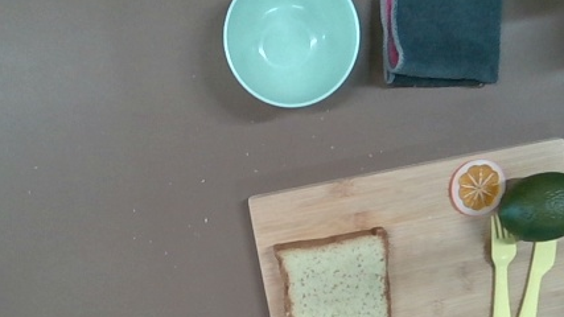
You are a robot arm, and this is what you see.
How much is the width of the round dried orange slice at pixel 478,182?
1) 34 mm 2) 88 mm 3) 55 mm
3
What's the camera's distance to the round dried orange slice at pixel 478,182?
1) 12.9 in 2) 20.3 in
2
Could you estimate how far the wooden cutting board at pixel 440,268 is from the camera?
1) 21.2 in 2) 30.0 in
1
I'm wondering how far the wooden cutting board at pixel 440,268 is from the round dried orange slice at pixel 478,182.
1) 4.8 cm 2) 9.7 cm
2
